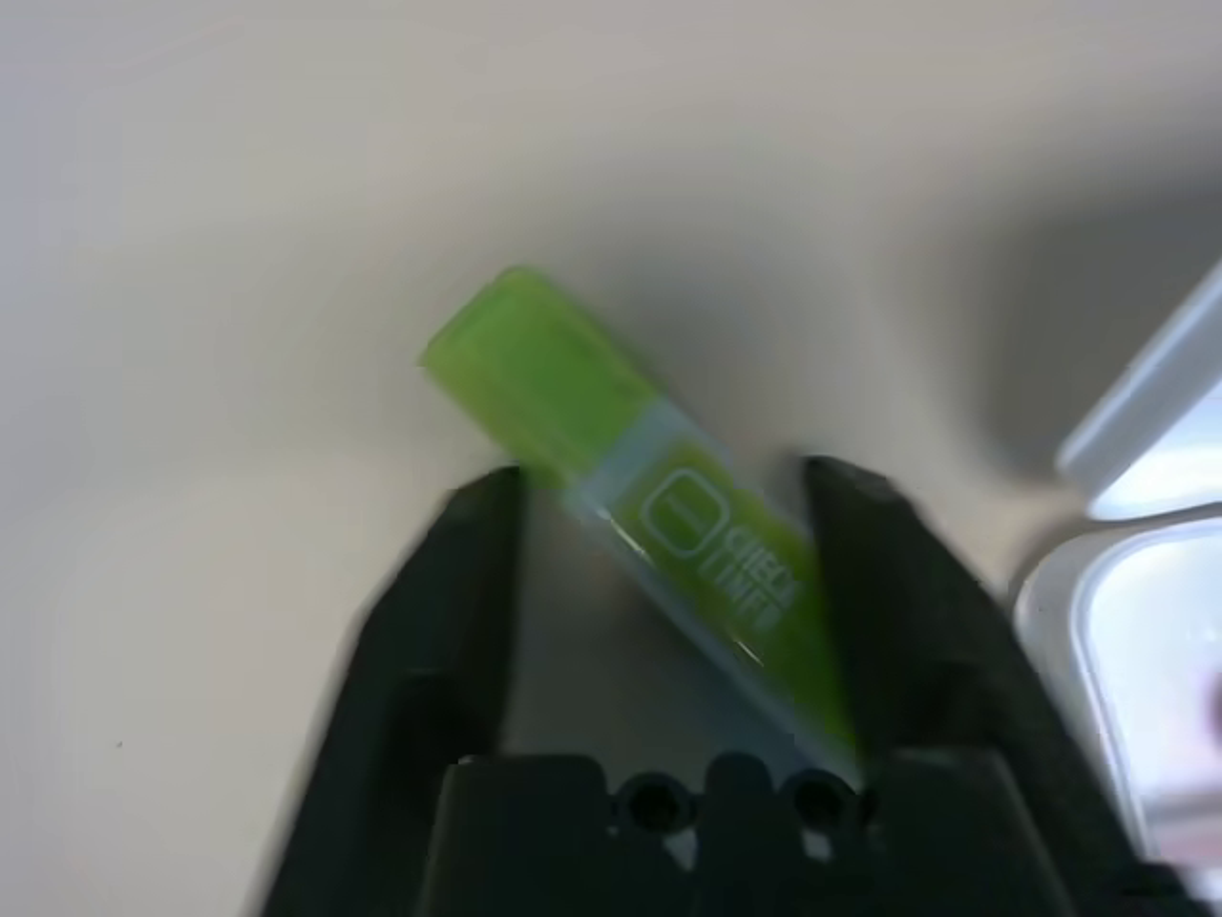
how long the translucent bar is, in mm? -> 84 millimeters
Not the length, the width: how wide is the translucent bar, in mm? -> 22 millimeters
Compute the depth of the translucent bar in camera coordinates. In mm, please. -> 119 millimeters
